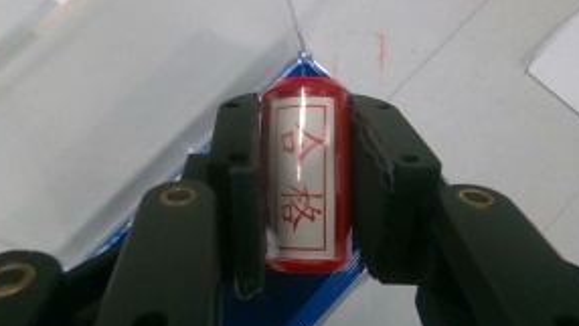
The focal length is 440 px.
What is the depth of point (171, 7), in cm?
21.8
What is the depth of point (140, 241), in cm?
6.9
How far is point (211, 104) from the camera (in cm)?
20.7
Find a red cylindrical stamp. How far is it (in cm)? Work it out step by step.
Position in the image: (304, 104)
Edge pixels: (305, 77), (305, 272)
Size in the image = 272 - 77 = 195 px
True size ≈ 4.4 cm
Depth = focal length * true size / size in the image = 440 * 4.4 / 195 = 9.9 cm
